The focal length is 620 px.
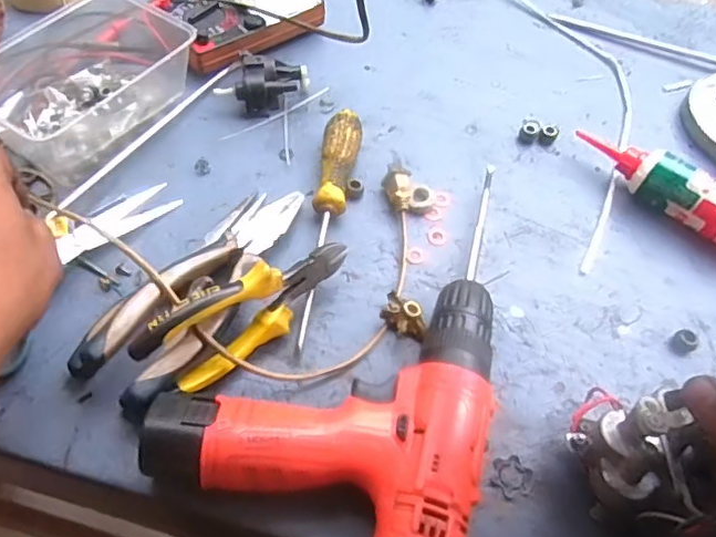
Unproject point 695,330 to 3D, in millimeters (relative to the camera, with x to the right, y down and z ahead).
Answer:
(246, 44, 474)

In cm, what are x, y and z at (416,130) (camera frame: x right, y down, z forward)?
(5.3, -12.7, 56.3)

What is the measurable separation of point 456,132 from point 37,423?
408mm

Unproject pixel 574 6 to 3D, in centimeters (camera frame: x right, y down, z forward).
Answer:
(24.5, -29.8, 70.0)

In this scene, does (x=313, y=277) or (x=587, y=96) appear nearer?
(x=313, y=277)

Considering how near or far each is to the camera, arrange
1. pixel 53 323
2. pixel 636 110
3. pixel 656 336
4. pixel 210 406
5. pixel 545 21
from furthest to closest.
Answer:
pixel 545 21, pixel 636 110, pixel 656 336, pixel 53 323, pixel 210 406

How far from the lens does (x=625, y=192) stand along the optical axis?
53.5cm

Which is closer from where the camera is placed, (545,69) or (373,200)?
(373,200)

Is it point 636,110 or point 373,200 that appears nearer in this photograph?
point 373,200

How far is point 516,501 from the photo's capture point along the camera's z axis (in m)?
0.40

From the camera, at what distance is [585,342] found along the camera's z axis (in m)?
0.46

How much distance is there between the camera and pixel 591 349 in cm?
46.1

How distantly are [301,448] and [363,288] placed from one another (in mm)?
147

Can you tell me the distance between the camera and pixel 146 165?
1.691 feet

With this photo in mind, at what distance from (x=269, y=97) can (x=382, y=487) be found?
1.142 feet

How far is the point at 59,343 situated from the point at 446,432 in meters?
0.27

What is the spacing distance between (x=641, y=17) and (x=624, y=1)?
1.20 inches

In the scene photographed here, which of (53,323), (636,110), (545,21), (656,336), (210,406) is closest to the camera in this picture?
(210,406)

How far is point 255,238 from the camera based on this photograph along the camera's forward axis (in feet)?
1.54

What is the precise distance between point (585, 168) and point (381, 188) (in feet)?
0.62

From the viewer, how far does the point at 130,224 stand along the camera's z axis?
474mm

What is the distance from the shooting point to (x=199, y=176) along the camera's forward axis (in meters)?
0.52

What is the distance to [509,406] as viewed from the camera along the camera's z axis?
0.43m
